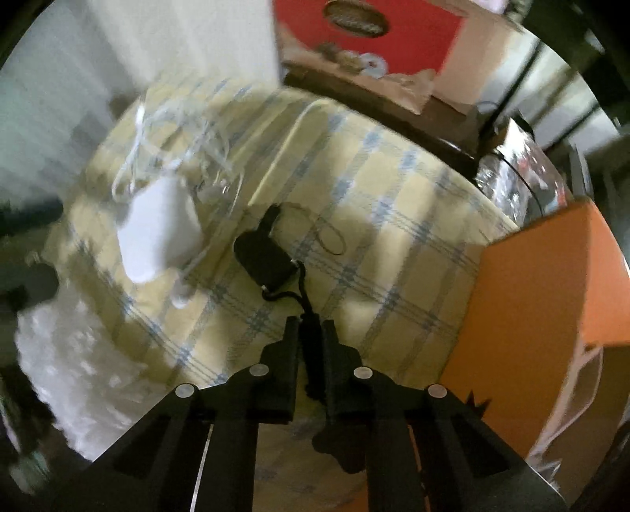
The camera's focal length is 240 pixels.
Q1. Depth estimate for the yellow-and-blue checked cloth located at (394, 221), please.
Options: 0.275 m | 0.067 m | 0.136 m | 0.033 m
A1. 0.136 m

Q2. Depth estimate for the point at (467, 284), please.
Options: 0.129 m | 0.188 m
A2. 0.129 m

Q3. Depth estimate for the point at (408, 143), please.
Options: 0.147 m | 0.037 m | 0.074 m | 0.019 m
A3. 0.147 m

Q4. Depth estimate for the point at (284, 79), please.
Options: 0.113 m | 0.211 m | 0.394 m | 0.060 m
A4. 0.394 m

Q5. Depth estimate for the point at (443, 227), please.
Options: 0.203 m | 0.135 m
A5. 0.135 m

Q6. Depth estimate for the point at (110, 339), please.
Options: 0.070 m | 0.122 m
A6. 0.122 m

